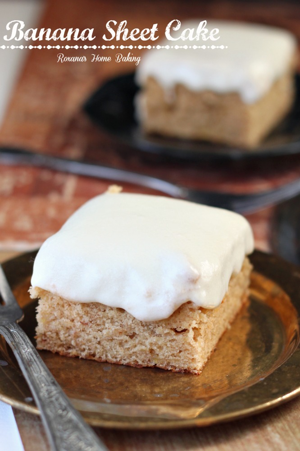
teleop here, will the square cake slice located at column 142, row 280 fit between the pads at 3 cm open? No
